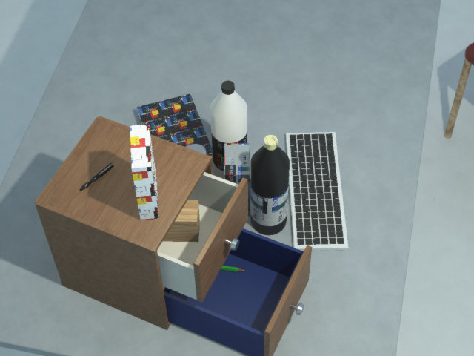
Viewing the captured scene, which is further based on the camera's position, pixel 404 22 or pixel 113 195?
pixel 404 22

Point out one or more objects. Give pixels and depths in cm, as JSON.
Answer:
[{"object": "box", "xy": [144, 172], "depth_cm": 166.5}, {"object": "bottle", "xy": [227, 124], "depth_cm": 208.0}]

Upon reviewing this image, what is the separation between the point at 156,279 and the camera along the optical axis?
72.23 inches

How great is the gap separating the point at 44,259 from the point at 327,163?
0.744m

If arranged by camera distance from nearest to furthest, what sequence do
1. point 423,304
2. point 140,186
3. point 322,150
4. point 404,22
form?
1. point 140,186
2. point 322,150
3. point 404,22
4. point 423,304

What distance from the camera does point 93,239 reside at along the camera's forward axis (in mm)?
1822

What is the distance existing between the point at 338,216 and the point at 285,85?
46.2 cm

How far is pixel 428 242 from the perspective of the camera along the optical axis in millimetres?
3179

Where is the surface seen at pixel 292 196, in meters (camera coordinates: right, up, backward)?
(0.139, -0.045, -2.214)

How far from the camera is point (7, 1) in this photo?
3.963 metres

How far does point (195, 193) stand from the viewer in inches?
77.91

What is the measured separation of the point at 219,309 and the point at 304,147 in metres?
0.517

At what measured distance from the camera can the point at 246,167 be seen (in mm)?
2072

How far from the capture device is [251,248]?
2054 millimetres

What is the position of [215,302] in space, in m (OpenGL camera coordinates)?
(-0.048, -0.286, -2.039)

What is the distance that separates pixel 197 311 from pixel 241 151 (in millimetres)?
409

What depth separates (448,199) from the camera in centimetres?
329.0

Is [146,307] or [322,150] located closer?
[146,307]
